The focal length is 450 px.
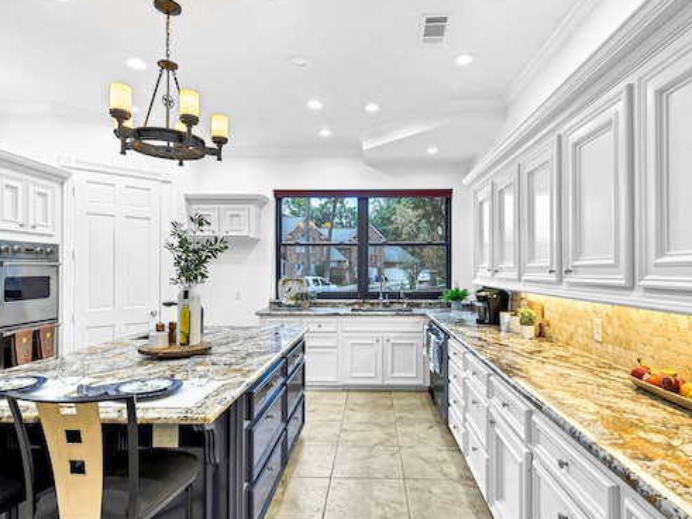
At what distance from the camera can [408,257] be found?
5.96 metres

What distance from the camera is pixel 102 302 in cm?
461

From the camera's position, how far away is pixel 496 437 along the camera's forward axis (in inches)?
93.7

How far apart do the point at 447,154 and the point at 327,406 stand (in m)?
3.16

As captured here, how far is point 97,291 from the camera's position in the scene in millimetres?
4591

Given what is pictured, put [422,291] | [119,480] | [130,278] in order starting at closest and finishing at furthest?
1. [119,480]
2. [130,278]
3. [422,291]

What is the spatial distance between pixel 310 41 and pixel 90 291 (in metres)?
3.27

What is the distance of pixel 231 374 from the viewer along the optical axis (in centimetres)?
218

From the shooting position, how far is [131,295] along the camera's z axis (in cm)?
482

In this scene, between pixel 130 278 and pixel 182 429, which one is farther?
pixel 130 278

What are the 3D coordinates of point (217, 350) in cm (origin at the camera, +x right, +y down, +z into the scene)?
(-79, 56, 278)

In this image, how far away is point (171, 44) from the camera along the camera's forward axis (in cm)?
323

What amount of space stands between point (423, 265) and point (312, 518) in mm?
3835

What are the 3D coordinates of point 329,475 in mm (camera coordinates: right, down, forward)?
(-115, 1497, 3116)

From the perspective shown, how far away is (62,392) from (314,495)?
168 cm

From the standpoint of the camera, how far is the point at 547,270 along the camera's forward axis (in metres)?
2.48

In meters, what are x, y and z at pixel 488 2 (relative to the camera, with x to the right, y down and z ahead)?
(0.85, -1.54, 2.69)

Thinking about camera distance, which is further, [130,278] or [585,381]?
[130,278]

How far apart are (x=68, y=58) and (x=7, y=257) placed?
171cm

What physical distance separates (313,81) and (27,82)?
249 cm

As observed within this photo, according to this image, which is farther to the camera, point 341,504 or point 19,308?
point 19,308

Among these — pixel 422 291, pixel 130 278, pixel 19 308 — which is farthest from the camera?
pixel 422 291

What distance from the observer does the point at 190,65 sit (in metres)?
3.56
